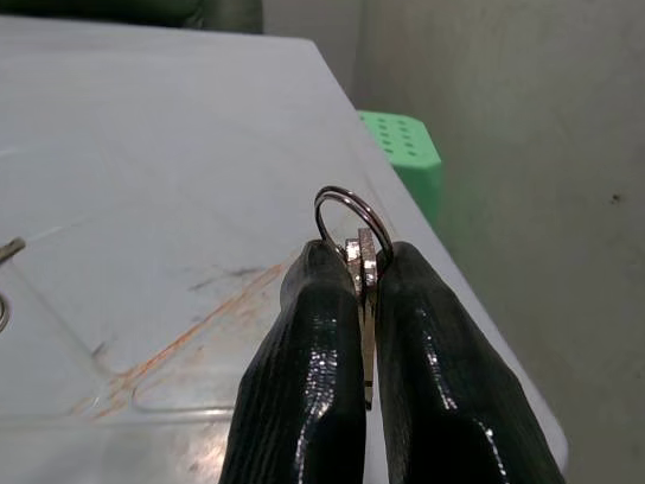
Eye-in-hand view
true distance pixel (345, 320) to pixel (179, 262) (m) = 0.171
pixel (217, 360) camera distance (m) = 0.178
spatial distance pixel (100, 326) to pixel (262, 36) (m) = 0.768
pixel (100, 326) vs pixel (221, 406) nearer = pixel (221, 406)
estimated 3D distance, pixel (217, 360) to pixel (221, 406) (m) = 0.021
